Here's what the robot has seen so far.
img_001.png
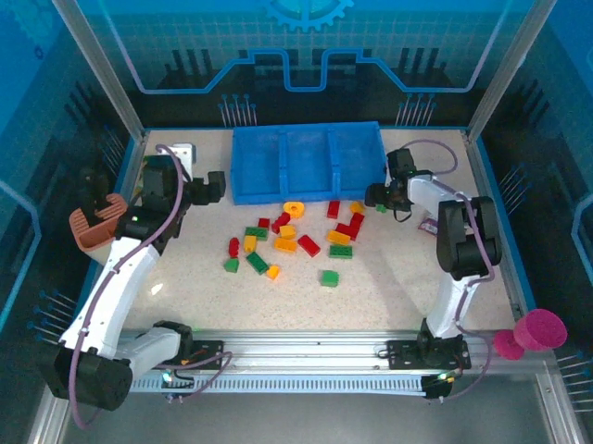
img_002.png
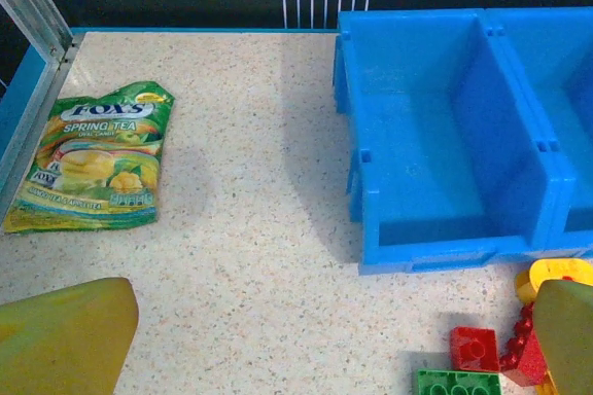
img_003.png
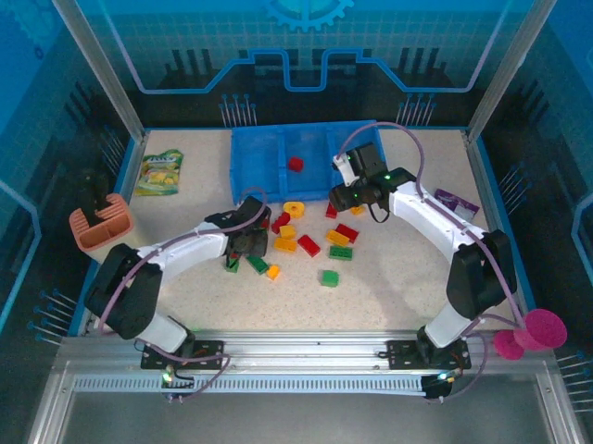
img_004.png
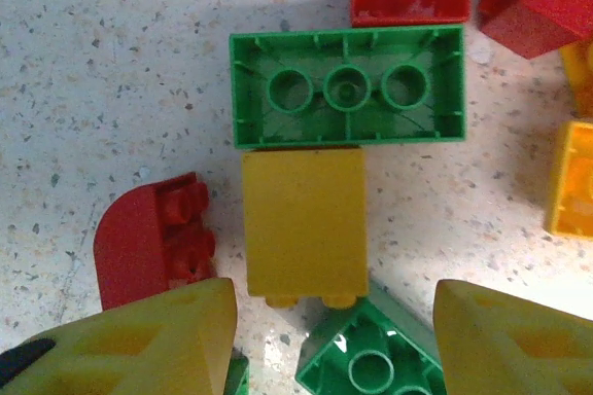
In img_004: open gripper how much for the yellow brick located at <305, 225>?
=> 31 mm
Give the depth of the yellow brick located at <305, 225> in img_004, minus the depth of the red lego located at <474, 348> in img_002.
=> -219 mm
